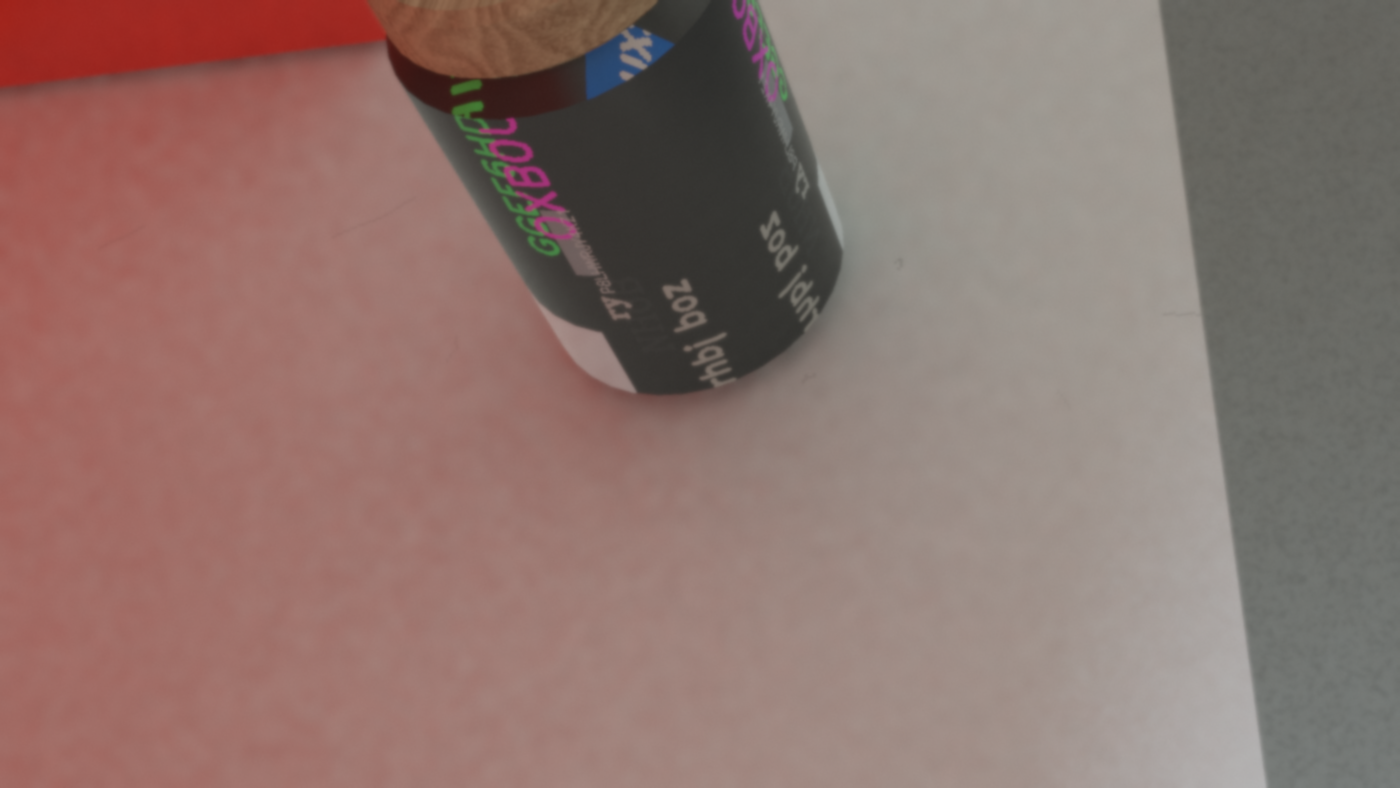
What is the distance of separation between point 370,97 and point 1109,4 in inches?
7.18

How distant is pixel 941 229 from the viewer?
13.82 inches

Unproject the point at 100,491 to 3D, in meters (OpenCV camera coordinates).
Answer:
(-0.134, 0.022, 0.382)

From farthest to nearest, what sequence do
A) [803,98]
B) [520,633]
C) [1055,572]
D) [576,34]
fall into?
[803,98] → [520,633] → [1055,572] → [576,34]

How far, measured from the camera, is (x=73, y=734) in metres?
0.345

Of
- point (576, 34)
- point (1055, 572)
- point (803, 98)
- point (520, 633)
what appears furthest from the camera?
point (803, 98)

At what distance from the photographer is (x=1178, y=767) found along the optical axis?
273 mm

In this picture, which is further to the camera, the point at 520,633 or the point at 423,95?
the point at 520,633

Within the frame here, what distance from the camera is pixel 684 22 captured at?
27.7 cm

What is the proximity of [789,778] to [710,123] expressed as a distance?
0.112 meters

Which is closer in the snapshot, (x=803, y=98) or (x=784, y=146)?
(x=784, y=146)

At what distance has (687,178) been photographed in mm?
295

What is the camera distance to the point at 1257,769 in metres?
0.269

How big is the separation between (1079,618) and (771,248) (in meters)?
0.087

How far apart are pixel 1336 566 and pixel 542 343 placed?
68.0 cm

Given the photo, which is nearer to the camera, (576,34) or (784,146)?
(576,34)

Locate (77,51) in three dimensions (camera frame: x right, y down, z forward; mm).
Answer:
(-168, -92, 462)

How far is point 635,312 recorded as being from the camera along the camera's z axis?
0.318 metres

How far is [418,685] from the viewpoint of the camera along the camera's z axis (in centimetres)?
32.7

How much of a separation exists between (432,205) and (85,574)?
0.113 meters

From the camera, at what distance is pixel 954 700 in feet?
0.956

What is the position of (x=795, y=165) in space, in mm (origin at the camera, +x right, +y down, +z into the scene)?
(18, -42, 318)

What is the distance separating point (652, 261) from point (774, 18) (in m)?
0.119
